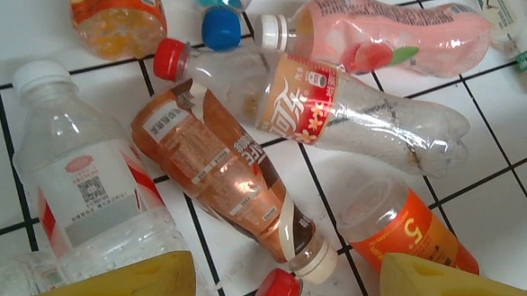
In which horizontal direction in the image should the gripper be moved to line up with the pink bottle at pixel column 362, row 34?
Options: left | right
right
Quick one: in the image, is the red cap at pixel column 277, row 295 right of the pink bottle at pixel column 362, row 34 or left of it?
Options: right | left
left
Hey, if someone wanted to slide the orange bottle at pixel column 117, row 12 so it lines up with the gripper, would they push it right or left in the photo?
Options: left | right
right
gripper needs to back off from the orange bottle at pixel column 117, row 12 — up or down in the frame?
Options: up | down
down
